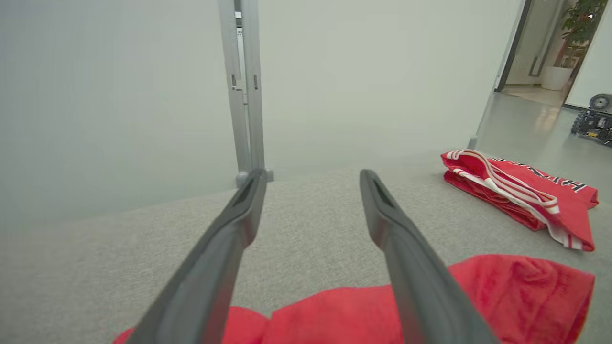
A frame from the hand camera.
Work out how far the grey post located at x=243, y=85 is from the camera's viewpoint. Use inches. Leave out the unit.
22.3
what depth is the red cloth located at x=506, y=295 at
Use inches. Leave out the unit.
6.1
Estimate depth: the jersey located at x=525, y=196. Use inches. Leave out the unit.
11.8
